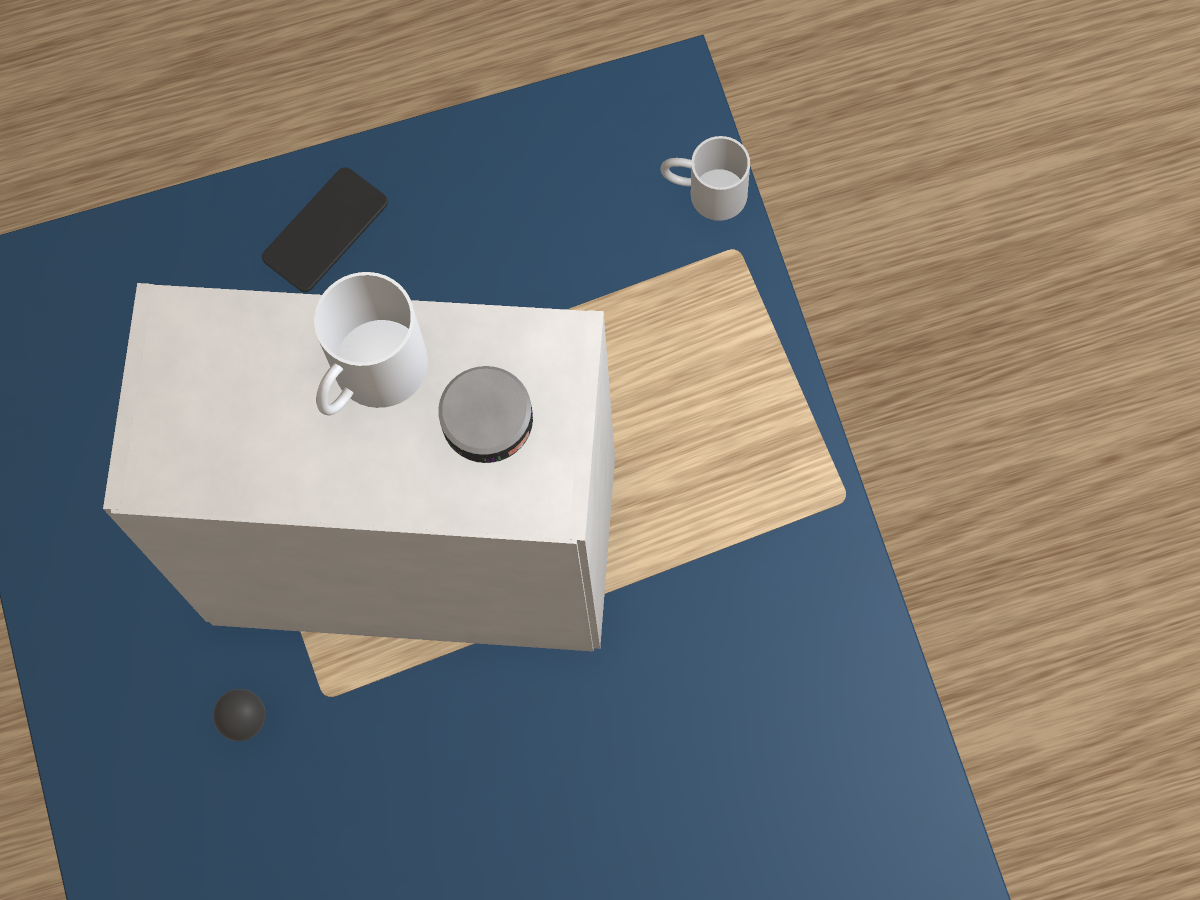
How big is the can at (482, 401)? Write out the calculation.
Actual span: about 8.9 cm
Edge pixels: (474, 368), (497, 461)
Apparent span = sqrt((497 - 474)^2 + (461 - 368)^2) = 96 px
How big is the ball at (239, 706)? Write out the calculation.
Actual span: about 5.5 cm
Edge pixels: (239, 689), (239, 740)
Apparent span = 740 - 689 = 51 px
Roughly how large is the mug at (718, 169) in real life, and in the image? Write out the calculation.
Actual span: about 8.4 cm
Edge pixels: (691, 197), (743, 146)
Apparent span = sqrt((743 - 691)^2 + (197 - 146)^2) = 73 px
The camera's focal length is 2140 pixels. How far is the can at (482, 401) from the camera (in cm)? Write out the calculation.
Depth = focal length * actual span / apparent span = 2140 * 8.9 / 96 = 198.4 cm
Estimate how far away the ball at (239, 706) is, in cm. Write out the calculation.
Depth = focal length * actual span / apparent span = 2140 * 5.5 / 51 = 230.8 cm
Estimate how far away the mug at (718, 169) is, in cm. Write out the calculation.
Depth = focal length * actual span / apparent span = 2140 * 8.4 / 73 = 246.2 cm
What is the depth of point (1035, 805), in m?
2.952
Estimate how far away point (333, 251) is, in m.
2.530
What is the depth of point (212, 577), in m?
2.179
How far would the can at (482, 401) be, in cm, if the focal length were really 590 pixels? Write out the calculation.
Depth = focal length * actual span / apparent span = 590 * 8.9 / 96 = 54.7 cm
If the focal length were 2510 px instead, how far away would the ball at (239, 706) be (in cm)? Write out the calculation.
Depth = focal length * actual span / apparent span = 2510 * 5.5 / 51 = 270.7 cm
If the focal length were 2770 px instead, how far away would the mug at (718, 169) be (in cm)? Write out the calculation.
Depth = focal length * actual span / apparent span = 2770 * 8.4 / 73 = 318.7 cm
